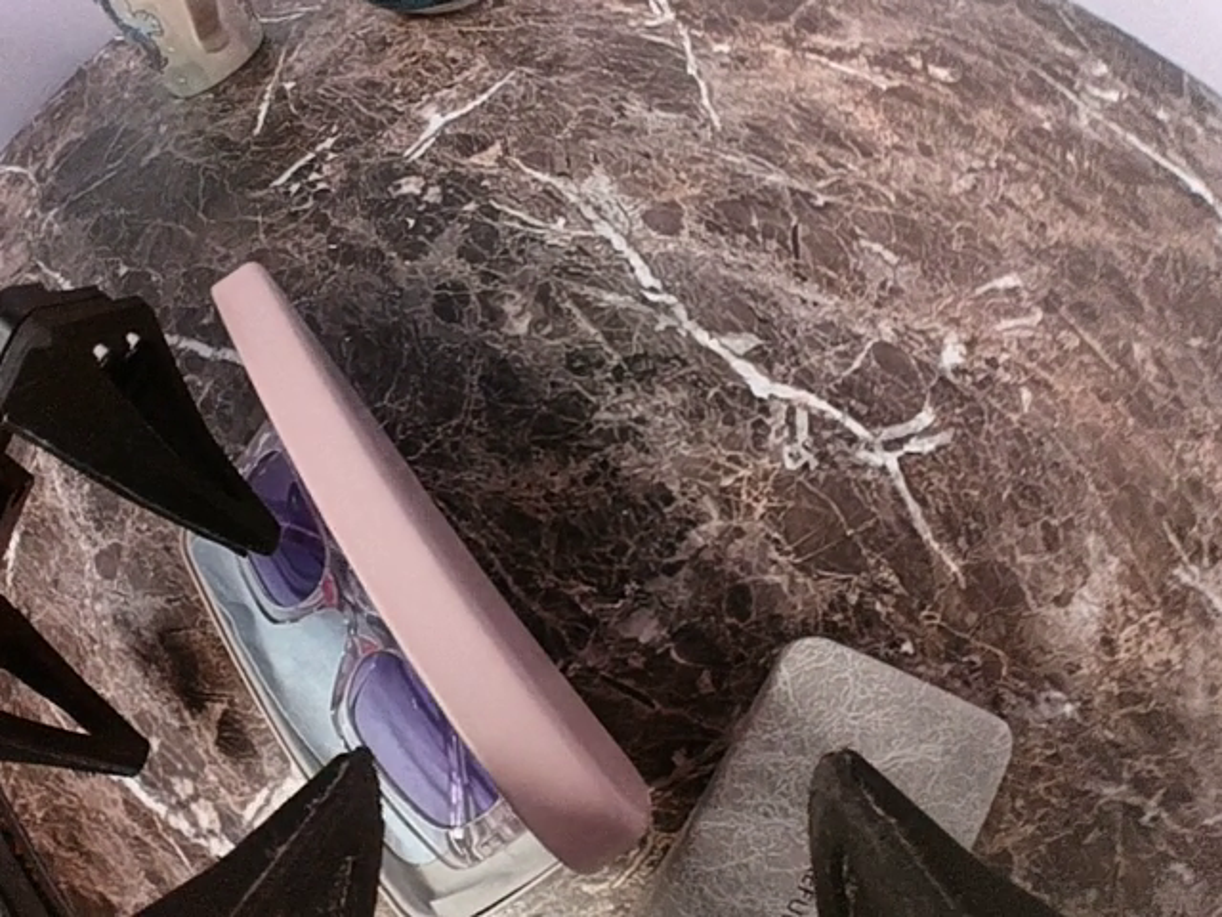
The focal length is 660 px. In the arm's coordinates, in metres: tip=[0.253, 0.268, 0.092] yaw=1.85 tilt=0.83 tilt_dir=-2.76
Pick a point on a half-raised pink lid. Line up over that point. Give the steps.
Half-raised pink lid: pixel (421, 595)
Going straight down, the gripper lands at: (595, 792)
Error right in the picture: about -0.030 m
Error up in the picture: about 0.032 m
Picture right, in the arm's axes = (cos(yaw), sin(yaw)) = (cos(1.85), sin(1.85)) = (-0.276, 0.961)
Picture up, in the arm's axes = (-sin(yaw), cos(yaw)) = (-0.961, -0.276)
Move = error right * picture right + error up * picture up = -0.030 * (-0.276, 0.961) + 0.032 * (-0.961, -0.276) = (-0.022, -0.038) m
New position = tip + move = (0.253, 0.268) + (-0.022, -0.038) = (0.231, 0.230) m
Length of the move = sqrt((-0.022)^2 + (-0.038)^2) = 0.044 m
Already lined up (within 0.02 m)? 0.044 >= 0.02, so no
